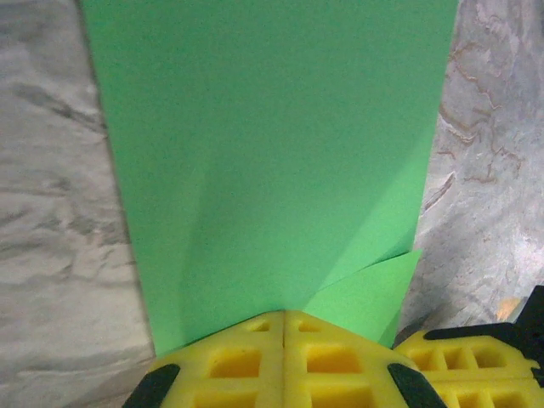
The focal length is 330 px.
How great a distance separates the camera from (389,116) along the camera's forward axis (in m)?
0.099

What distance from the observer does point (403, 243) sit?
0.427 ft

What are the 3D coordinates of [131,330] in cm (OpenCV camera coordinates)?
(-2.8, 2.5, 6.5)

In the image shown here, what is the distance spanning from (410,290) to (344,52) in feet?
0.364

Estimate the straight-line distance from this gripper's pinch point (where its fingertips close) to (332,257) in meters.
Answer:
0.026

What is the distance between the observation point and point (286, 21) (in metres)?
0.066

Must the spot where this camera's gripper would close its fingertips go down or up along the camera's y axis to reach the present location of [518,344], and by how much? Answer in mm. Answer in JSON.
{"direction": "down", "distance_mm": 21}

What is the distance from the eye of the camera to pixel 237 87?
6.3 centimetres

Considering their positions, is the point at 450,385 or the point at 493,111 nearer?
the point at 450,385

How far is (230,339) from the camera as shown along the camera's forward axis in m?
0.073

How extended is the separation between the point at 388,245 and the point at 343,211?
1.42 inches

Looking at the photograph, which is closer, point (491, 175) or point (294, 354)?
point (294, 354)

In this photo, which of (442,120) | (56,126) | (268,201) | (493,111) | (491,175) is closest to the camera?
(56,126)

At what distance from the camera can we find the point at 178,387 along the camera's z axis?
2.23 inches

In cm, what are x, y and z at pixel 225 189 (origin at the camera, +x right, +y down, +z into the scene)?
(-1.0, -0.3, 6.8)

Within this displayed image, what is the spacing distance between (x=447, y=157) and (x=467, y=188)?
0.110 ft

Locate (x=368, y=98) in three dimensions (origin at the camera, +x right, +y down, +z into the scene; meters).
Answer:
(0.025, -0.029, 0.089)

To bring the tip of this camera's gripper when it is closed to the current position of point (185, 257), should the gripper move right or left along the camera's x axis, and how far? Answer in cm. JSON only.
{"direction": "left", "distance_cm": 1.9}

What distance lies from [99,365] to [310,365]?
42 mm

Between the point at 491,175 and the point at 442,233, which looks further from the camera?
the point at 491,175

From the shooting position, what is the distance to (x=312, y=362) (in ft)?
0.235

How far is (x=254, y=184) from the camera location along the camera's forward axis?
2.84 inches

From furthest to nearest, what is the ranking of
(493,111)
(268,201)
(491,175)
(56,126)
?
(491,175)
(493,111)
(268,201)
(56,126)

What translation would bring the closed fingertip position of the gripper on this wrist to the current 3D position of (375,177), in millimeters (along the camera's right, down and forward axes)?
(29, -43, 11)

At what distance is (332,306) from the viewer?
108mm

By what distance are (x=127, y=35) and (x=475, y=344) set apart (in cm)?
15.7

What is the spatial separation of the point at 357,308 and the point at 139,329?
0.079 m
